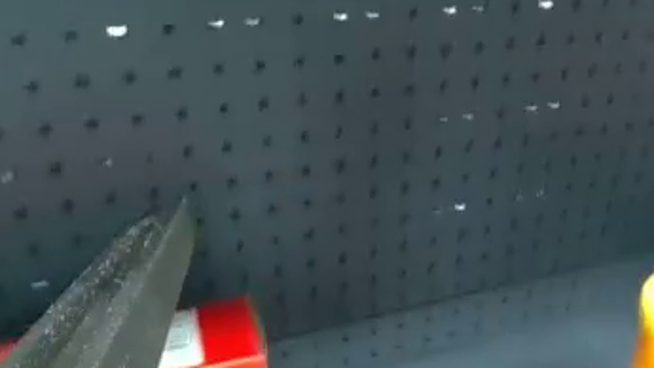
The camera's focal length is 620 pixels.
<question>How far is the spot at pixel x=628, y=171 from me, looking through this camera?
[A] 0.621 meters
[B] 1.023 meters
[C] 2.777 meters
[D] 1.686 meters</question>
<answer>A</answer>
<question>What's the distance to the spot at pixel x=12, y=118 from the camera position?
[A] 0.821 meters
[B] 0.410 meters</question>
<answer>B</answer>
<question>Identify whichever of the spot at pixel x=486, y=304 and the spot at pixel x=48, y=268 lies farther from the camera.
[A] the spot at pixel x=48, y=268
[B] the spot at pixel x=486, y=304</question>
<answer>B</answer>
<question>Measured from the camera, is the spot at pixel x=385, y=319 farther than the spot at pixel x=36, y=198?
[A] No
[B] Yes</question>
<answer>B</answer>
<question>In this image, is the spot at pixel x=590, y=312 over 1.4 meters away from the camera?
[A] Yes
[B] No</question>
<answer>B</answer>
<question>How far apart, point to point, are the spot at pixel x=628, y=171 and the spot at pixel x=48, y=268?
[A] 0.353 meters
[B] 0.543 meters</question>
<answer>B</answer>
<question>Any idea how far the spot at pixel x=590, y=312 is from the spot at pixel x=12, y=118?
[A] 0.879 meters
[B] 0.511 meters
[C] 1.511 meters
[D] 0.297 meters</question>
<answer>B</answer>
